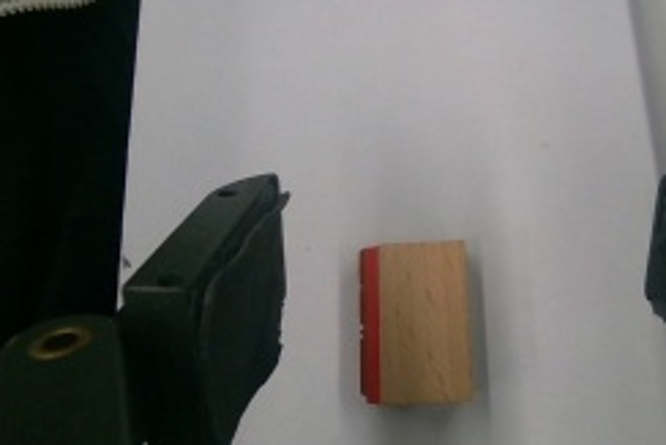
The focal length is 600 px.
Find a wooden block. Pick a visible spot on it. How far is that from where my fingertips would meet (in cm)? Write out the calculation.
Where the fingertips would meet: at (463, 209), depth: about 11.2 cm
Wooden block: at (416, 279), depth: about 13.6 cm
Forward = object depth - fingertip depth = 13.6 - 11.2 = 2.4 cm
Right of the fingertips: about -0.9 cm
Down from the fingertips: about 1.8 cm
Total distance = sqrt(forward^2 + right^2 + down^2) = sqrt(2.4^2 + (-0.9)^2 + 1.8^2) = 3.1 cm
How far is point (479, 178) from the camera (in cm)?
15.7
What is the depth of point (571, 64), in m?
0.17
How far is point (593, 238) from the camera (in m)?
0.15
